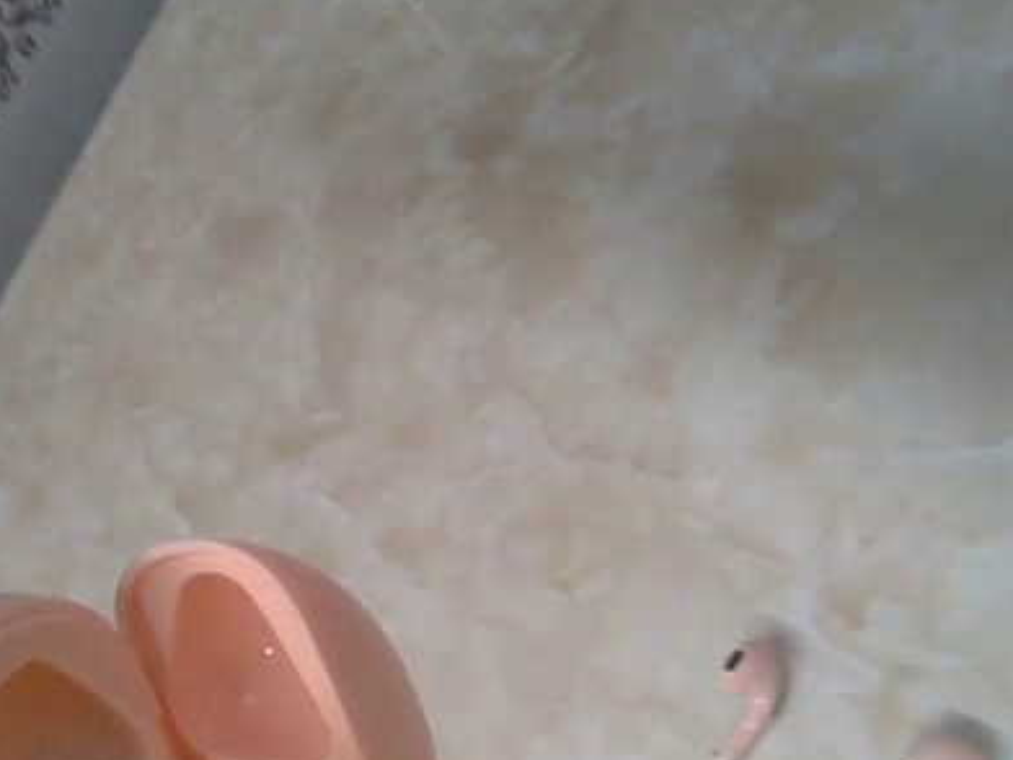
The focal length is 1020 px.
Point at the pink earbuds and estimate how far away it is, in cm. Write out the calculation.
Pixel: (755, 699)
Opposite edges: (749, 755), (759, 634)
Apparent size = sqrt((759 - 749)^2 + (755 - 634)^2) = 121 px
Real size: about 3.1 cm
Depth = focal length * real size / apparent size = 1020 * 3.1 / 121 = 26.1 cm
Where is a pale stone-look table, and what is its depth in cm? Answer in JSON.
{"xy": [740, 252], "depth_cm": 32.0}
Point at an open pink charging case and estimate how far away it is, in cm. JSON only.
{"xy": [135, 730], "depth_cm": 8.9}
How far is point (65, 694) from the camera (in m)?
0.086
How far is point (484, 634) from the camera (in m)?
0.329
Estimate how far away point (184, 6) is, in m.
0.641
